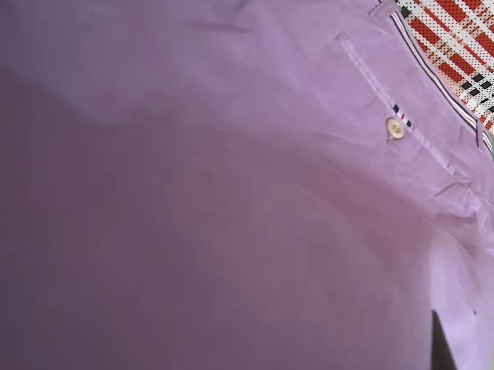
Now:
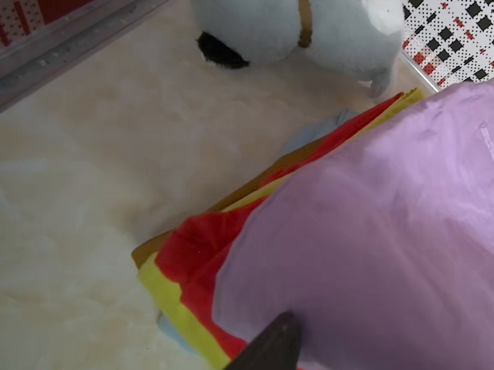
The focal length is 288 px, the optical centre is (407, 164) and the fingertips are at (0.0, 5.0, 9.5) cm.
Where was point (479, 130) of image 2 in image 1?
[336, 42]
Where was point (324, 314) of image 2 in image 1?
out of view
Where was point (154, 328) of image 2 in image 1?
out of view
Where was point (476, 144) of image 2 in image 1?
[335, 60]
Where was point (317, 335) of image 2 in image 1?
out of view
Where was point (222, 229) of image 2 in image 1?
out of view
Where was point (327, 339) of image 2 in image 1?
out of view
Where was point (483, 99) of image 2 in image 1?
[337, 3]
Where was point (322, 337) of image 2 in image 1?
out of view
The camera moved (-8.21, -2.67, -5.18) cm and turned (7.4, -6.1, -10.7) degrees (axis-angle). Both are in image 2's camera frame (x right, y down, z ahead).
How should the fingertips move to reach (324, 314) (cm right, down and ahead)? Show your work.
Match in image 1: out of view, so can't triangulate
Depth ≈ 9.5 cm
Right of the camera ≈ -2.8 cm
Down from the camera ≈ 4.7 cm
From the fingertips = (right, down, depth) - fingertips = (-2.8, 4.7, 9.5) - (0.0, 5.0, 9.5) = (-2.8, -0.3, 0.0) cm
Between the fingers? maybe
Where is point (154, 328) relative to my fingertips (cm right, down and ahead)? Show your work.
Match in image 1: out of view, so can't triangulate
Depth ≈ 22.5 cm
Right of the camera ≈ -19.9 cm
Down from the camera ≈ 12.1 cm
From the fingertips = (right, down, depth) - fingertips = (-19.9, 12.1, 22.5) - (0.0, 5.0, 9.5) = (-19.9, 7.1, 13.0) cm
Between the fingers? no
